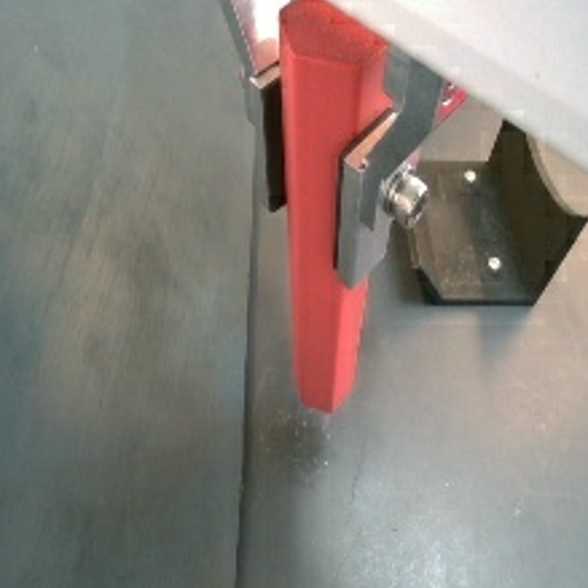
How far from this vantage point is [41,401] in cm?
18.7

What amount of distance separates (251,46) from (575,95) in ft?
0.309

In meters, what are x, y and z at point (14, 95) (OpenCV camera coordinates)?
(-0.150, -0.080, 0.227)

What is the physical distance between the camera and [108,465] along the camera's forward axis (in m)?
0.199

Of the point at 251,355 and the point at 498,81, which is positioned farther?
the point at 251,355

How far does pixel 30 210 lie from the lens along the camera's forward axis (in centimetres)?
21.2

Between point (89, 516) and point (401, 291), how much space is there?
24.1cm

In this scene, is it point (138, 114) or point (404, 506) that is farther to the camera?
point (138, 114)

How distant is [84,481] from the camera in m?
0.189

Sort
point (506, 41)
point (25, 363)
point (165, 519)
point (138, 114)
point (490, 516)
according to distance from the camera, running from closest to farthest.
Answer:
point (506, 41) < point (25, 363) < point (165, 519) < point (490, 516) < point (138, 114)

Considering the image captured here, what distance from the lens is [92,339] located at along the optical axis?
0.701 ft

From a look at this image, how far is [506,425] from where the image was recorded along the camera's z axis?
282 millimetres

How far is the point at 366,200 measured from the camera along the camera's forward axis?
0.122m

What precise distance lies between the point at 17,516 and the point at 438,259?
29.8 centimetres

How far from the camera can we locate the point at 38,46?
0.250m

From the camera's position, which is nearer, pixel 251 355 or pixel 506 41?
pixel 506 41

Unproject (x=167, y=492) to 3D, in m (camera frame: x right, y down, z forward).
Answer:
(-0.065, 0.077, 0.216)

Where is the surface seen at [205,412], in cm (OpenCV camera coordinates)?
(-5.3, 5.3, 25.0)

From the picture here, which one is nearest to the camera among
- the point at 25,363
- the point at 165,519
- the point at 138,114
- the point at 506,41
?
the point at 506,41

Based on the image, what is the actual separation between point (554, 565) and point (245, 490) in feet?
0.620

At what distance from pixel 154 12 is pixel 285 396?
255 millimetres

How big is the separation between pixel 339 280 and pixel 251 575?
0.155 meters

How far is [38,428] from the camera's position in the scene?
18.2cm
